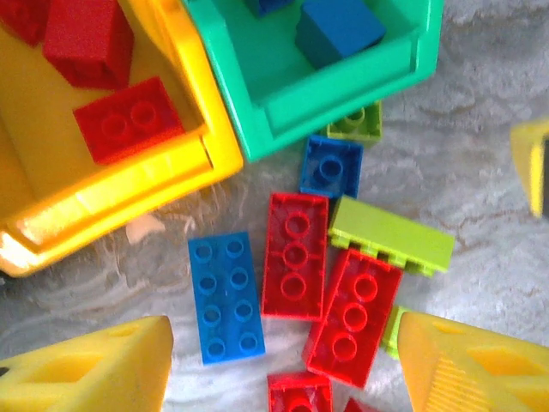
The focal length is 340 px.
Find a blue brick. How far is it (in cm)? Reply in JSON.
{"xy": [221, 266], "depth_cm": 17.4}
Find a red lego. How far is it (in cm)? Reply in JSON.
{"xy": [298, 216], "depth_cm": 18.1}
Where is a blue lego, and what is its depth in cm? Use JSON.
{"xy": [330, 172], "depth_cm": 19.0}
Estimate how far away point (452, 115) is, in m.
0.221
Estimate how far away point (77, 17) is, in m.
0.171
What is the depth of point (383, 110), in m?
0.217
